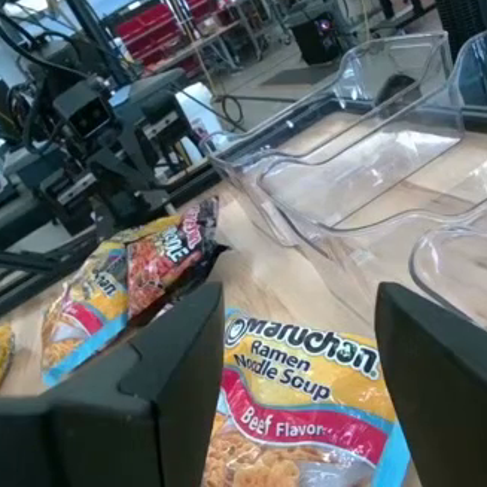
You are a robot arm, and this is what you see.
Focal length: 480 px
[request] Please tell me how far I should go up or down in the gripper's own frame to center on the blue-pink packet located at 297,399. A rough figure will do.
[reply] 10 centimetres down.
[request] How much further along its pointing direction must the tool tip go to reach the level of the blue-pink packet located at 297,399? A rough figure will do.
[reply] 9 centimetres.
